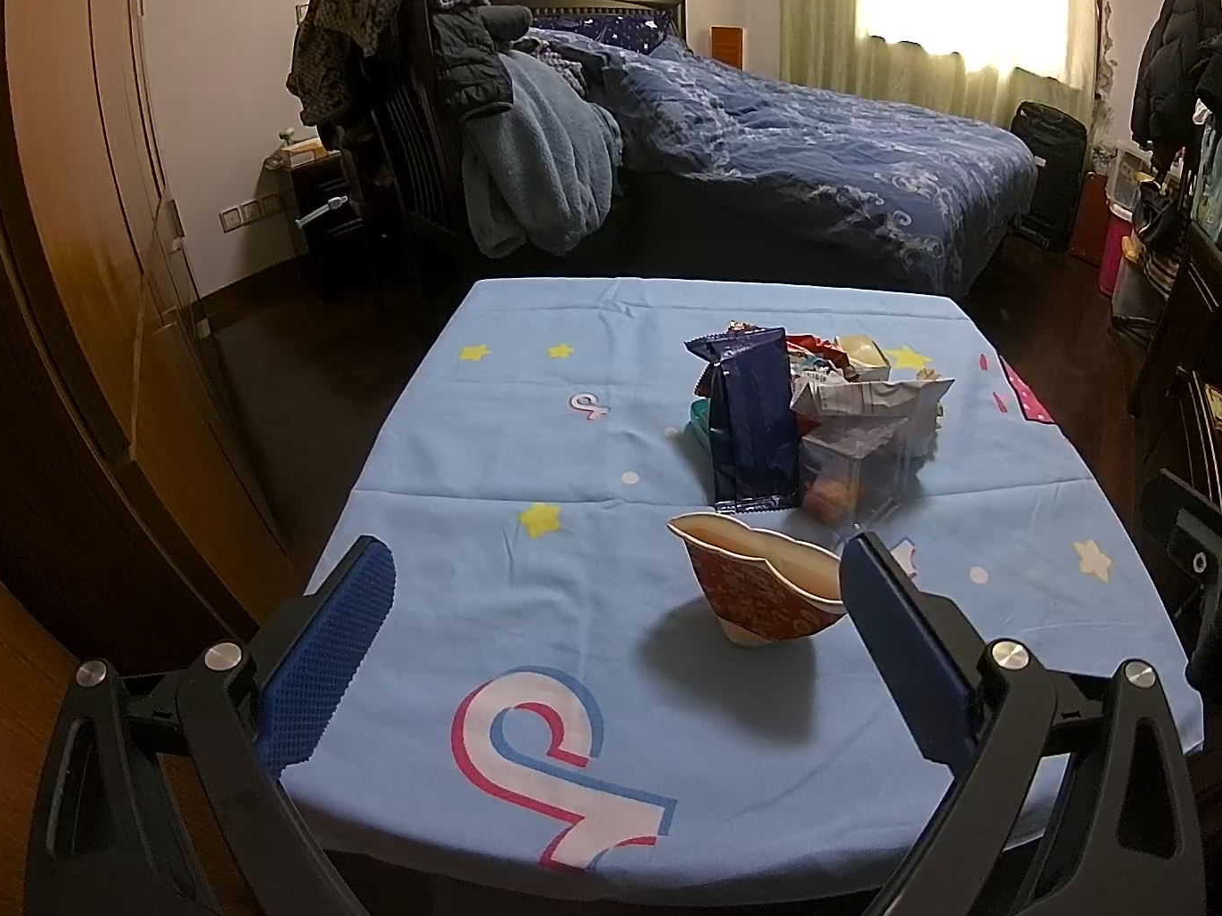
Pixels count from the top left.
1. If pixel size alone were used to judge real size, would that method underestimate or overestimate the squashed red paper cup near (759, 587) relative to the clothes-laden chair near (443, 126)?
overestimate
2. From the camera's view, which side of the clothes-laden chair near (443, 126) should I push, right or left, to slide it away from the dark blue wrapper near (752, 421)?
right
3. After a horizontal flip of the image, would the clothes-laden chair near (443, 126) sit on the right side of the squashed red paper cup near (759, 587)?
yes
4. If this were one lens of a stereo pair, which would show the smaller disparity between left and right images: the clothes-laden chair near (443, 126) or the squashed red paper cup near (759, 587)?
the clothes-laden chair
